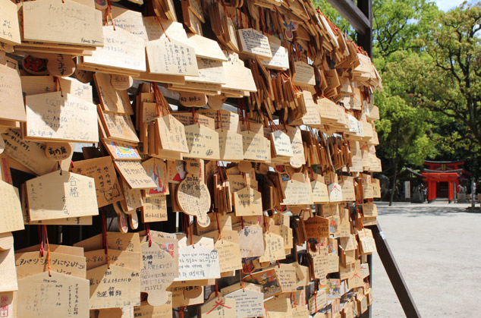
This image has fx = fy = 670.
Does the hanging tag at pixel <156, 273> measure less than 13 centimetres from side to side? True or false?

True

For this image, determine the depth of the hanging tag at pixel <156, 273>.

Looks like 127 centimetres.

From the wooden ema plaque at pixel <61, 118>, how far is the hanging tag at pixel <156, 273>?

About 34 centimetres, straight-line.

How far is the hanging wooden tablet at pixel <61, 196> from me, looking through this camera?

That's 122 centimetres.

